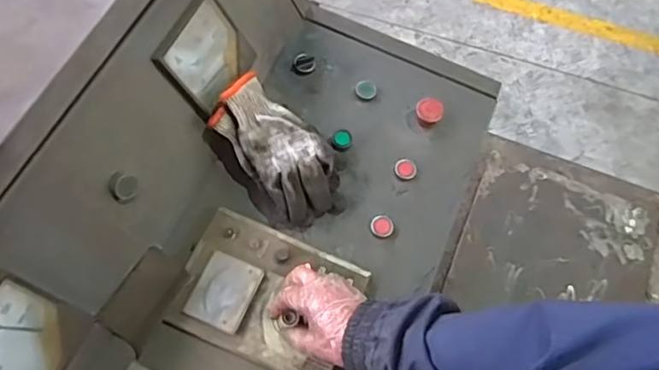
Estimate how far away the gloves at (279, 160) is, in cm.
74.7
